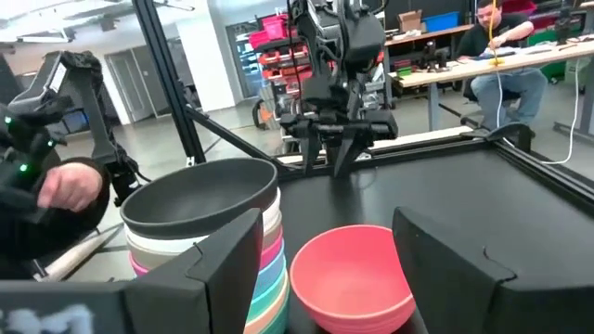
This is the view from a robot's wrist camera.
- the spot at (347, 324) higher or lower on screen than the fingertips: lower
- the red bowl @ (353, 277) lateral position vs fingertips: right 6.0cm
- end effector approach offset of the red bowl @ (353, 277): 21.5cm
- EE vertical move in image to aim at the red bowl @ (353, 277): down
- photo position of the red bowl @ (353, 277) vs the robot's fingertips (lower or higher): lower
